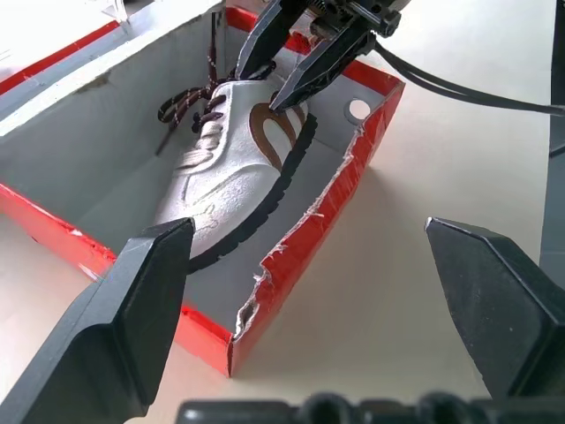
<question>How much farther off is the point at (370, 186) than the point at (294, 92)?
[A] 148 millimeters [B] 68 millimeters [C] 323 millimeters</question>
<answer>[B] 68 millimeters</answer>
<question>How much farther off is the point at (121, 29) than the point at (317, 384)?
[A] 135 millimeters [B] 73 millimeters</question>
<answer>[A] 135 millimeters</answer>
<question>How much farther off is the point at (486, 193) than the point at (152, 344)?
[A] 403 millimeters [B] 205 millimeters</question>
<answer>[B] 205 millimeters</answer>
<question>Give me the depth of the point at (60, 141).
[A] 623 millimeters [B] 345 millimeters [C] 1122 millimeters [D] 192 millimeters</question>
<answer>[D] 192 millimeters</answer>
